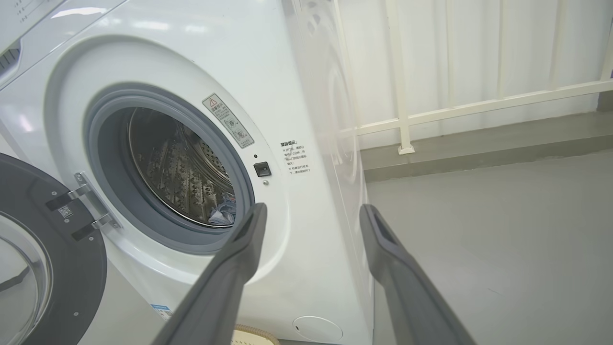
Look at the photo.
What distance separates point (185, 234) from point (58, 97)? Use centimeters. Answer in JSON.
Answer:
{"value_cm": 33.0}
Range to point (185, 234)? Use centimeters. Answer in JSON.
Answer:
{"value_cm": 50.8}
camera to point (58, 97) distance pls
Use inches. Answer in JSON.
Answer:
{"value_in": 14.6}
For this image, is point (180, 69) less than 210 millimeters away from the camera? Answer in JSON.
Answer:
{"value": false}
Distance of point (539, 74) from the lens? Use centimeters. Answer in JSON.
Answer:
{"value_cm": 86.1}
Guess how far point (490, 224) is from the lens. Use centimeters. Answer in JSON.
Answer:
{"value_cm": 68.4}
